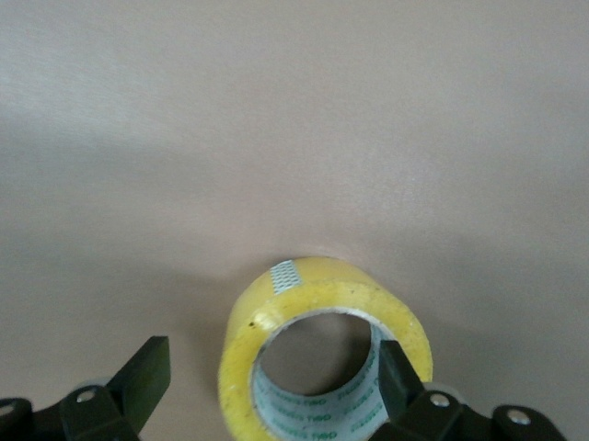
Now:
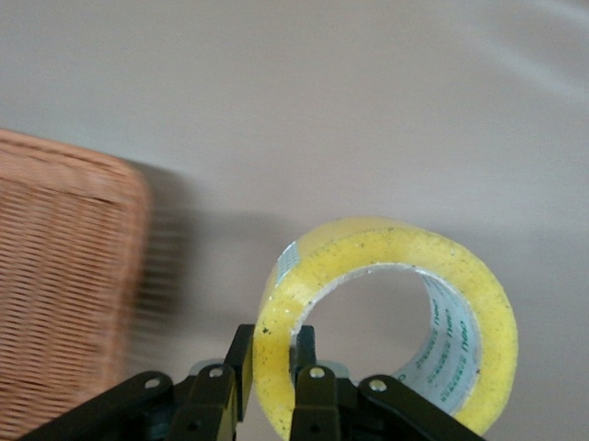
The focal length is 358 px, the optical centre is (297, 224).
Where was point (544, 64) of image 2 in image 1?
out of view
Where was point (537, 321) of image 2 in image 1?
[381, 192]
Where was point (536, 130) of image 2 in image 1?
out of view
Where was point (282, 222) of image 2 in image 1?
out of view
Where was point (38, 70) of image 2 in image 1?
out of view
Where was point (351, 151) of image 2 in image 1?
out of view
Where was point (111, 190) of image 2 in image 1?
out of view
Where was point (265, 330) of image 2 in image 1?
moved
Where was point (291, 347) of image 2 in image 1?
moved
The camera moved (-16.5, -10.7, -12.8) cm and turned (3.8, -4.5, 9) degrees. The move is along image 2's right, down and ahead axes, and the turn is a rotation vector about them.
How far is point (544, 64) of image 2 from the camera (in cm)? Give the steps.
Match in image 1: out of view, so can't triangulate
Depth ≈ 32.6 cm
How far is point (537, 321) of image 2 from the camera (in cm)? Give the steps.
Match in image 1: (381, 192)
Lens distortion: small
With the camera's turn undone = (381, 192) rotated by (-3.8, 4.5, -9) degrees = (406, 200)
Disparity in x = 406 - 537 = -131 px
Pixels from centre = 406 - 297 = 109 px
Depth = (focal length × move right - pixels from centre × move ahead) / disparity = (358 × (-16.5) - 109 × (-12.8)) / (-131) = (-5907 - (-1395.2)) / (-131) = -4511.8 / (-131) = 34.4 cm
